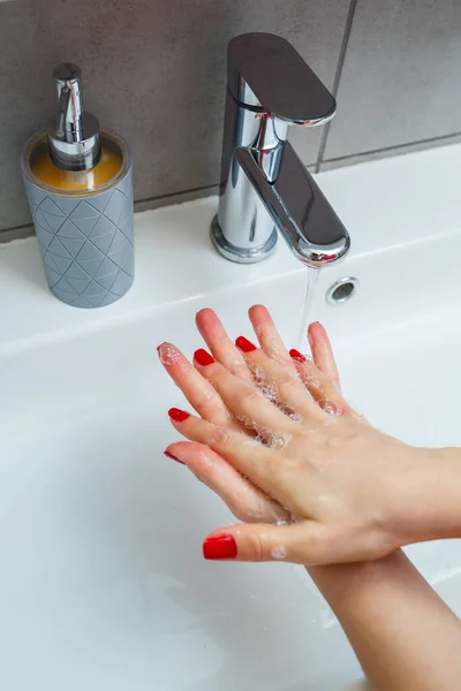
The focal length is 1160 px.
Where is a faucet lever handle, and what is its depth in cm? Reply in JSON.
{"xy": [277, 80], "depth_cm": 74.8}
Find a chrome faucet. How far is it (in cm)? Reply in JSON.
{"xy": [271, 158], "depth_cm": 79.9}
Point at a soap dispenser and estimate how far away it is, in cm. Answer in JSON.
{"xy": [81, 200], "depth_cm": 75.4}
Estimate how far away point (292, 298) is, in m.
0.90
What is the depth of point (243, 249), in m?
0.88
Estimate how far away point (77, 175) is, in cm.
76.2
